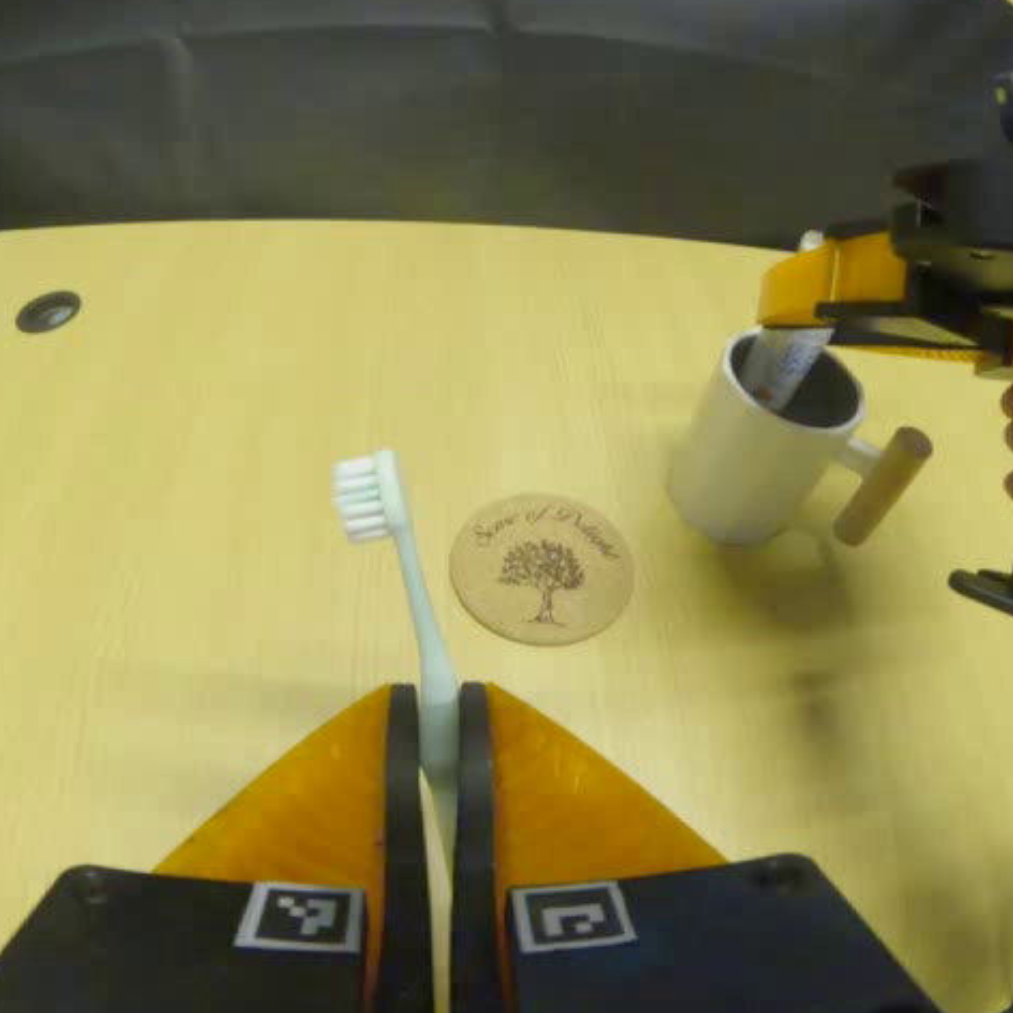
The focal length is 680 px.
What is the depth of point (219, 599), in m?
0.323
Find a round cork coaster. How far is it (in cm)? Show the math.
Location: (544, 556)
Endpoints: (451, 569), (632, 569)
Span in the image = 632 - 451 = 181 px
Physical span: about 9.7 cm
Depth = focal length * physical span / span in the image = 680 * 9.7 / 181 = 36.4 cm
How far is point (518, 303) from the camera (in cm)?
52.2
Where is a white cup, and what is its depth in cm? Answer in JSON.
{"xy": [752, 456], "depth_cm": 32.1}
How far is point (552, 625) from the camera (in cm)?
32.6
